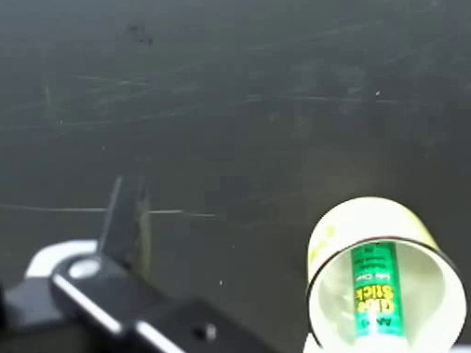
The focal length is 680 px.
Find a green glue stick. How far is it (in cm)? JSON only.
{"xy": [380, 334], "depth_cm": 40.5}
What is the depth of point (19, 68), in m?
0.49
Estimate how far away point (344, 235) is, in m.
0.42
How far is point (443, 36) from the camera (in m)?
0.45
